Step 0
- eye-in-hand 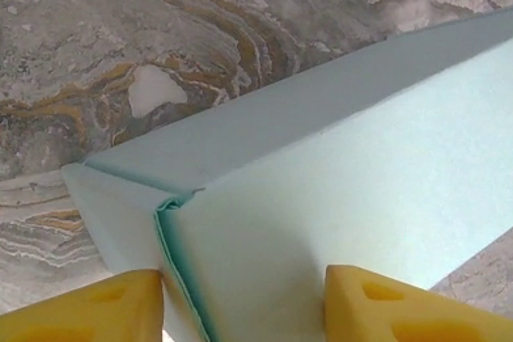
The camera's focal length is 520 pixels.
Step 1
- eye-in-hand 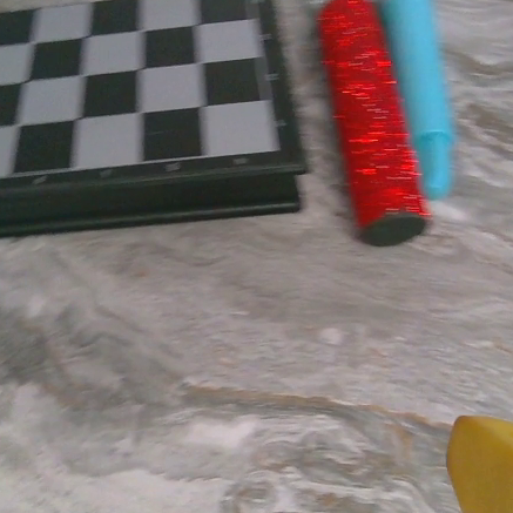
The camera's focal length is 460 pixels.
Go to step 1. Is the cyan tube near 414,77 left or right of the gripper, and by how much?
Right by 133 mm.
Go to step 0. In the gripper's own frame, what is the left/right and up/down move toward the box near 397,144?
Right by 32 mm, up by 19 mm.
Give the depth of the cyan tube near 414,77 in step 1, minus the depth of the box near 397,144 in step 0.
199 mm.
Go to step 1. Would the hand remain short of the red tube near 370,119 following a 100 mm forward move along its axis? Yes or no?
Yes.
